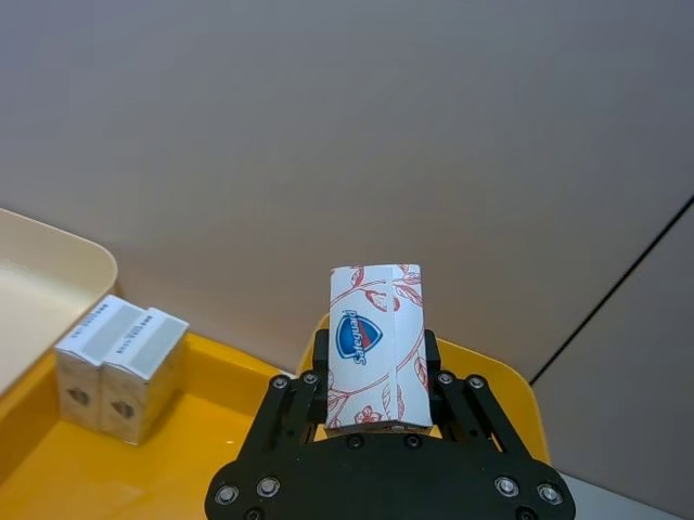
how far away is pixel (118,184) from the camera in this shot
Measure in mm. 371 mm
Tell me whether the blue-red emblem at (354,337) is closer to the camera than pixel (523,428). yes
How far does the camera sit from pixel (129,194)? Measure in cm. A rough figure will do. 37 cm
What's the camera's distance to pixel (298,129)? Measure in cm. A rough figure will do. 31 cm
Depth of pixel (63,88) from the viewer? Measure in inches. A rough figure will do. 13 in
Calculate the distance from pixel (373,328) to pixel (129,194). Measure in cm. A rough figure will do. 31 cm
